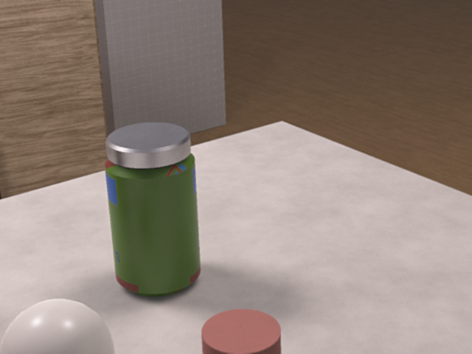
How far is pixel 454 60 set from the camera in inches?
150.13

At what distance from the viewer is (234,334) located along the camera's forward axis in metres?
0.306

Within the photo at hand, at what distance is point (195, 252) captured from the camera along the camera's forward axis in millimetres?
606

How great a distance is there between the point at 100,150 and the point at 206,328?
1.563m

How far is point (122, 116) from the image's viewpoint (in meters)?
2.800

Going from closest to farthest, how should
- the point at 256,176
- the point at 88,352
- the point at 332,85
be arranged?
1. the point at 88,352
2. the point at 256,176
3. the point at 332,85

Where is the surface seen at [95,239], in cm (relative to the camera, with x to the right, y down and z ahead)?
(-11.8, 5.3, 69.3)

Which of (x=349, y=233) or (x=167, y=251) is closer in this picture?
(x=167, y=251)

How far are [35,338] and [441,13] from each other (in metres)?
4.612

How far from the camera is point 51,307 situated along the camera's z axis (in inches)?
18.44

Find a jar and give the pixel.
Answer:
(153,208)

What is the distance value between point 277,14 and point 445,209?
4.262 meters

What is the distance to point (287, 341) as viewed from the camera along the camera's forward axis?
54.7 cm

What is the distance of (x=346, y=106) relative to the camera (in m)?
3.243

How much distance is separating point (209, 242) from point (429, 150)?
2211mm

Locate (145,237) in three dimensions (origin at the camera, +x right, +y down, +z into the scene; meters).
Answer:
(-0.064, 0.043, 0.579)

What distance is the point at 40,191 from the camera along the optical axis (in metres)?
0.789

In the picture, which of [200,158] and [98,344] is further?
[200,158]
